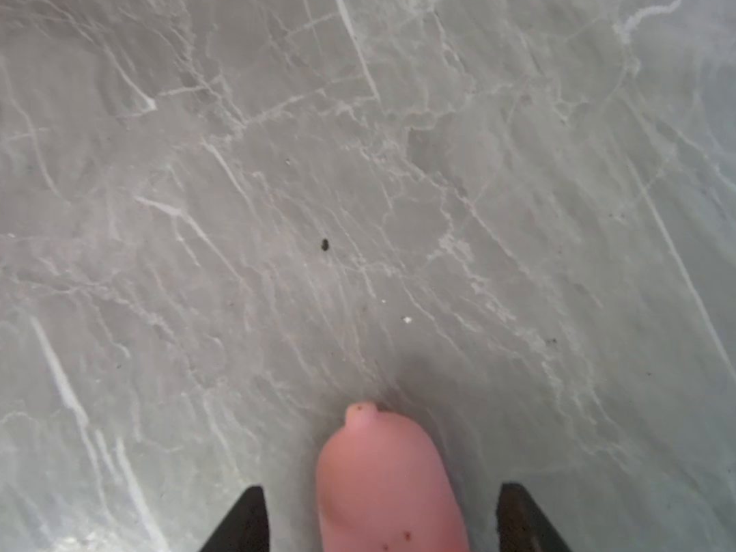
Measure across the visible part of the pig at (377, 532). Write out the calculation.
Physical size: about 3.0 cm
Edge pixels: (322, 534), (466, 531)
Apparent size = sqrt((466 - 322)^2 + (534 - 531)^2) = 144 px
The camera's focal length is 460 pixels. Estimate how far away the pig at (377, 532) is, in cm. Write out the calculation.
Distance from the camera = focal length * physical size / apparent size = 460 * 3.0 / 144 = 9.6 cm
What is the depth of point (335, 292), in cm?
12.9
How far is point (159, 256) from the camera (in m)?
0.13
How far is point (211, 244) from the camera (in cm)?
13.3
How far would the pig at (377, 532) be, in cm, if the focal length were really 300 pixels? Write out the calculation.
Distance from the camera = focal length * physical size / apparent size = 300 * 3.0 / 144 = 6.2 cm
